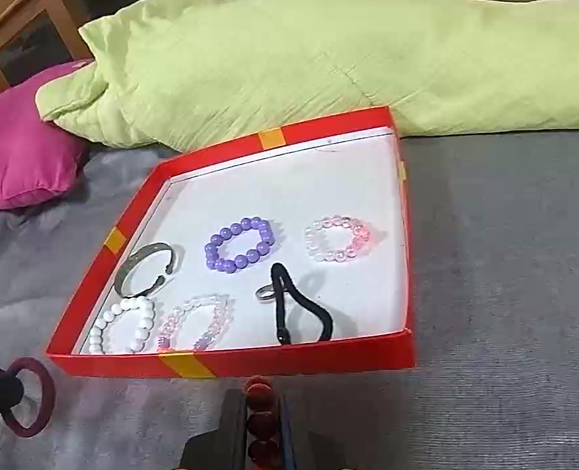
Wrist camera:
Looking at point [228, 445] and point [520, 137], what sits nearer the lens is point [228, 445].
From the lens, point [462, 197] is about 29cm away.
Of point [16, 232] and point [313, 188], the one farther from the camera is point [16, 232].
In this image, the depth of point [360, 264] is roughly 26cm.
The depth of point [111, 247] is 36cm.
